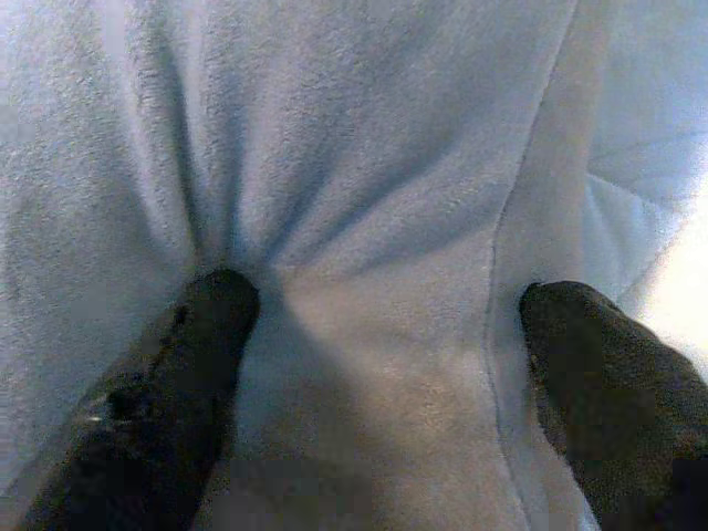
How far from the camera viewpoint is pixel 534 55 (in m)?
0.083

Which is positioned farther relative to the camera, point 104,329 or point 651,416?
point 104,329

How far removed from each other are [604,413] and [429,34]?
6.8 cm

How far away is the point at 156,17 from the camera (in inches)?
2.88

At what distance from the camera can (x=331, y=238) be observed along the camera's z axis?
9.3 cm

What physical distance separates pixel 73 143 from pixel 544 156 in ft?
0.298

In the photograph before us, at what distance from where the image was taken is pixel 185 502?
2.55 inches

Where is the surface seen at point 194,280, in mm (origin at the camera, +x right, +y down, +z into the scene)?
(-33, 3, 92)

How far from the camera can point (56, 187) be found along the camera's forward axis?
0.080 meters

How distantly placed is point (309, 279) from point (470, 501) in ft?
0.189

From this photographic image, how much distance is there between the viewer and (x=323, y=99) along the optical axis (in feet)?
0.255

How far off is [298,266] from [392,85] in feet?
0.135

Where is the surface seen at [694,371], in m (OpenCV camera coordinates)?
(0.050, 0.015, 0.065)

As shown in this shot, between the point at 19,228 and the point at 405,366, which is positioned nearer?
the point at 19,228

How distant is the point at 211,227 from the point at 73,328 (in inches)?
1.22

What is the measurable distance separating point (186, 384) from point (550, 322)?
69 mm

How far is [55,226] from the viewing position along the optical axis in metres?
0.080

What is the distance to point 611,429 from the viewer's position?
69 millimetres

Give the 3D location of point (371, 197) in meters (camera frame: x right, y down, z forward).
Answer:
(0.004, -0.013, 0.088)

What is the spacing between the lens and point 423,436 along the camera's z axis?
0.314 feet
